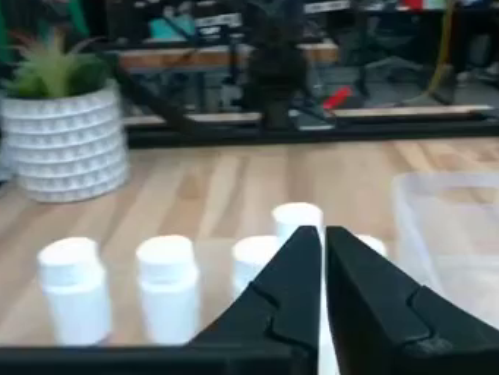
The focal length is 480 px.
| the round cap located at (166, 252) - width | 36 mm. |
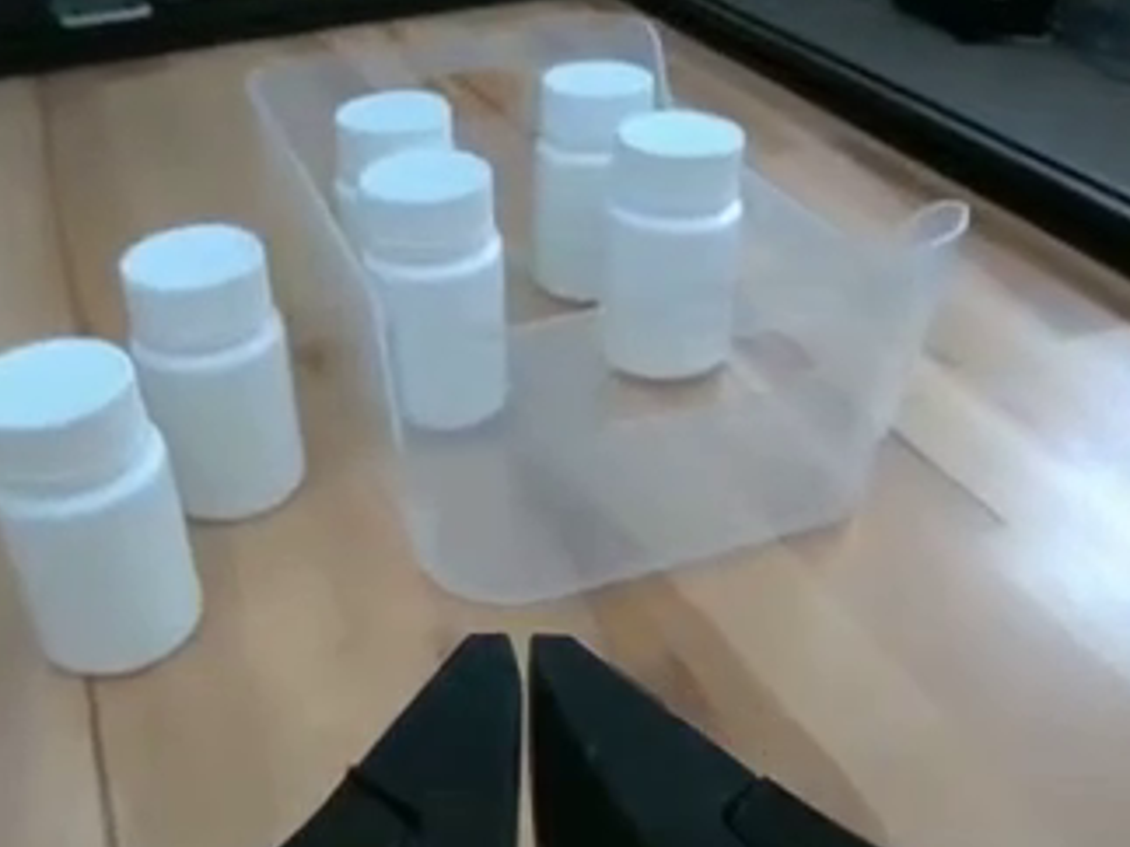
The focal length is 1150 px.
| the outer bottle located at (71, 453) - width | 37 mm. |
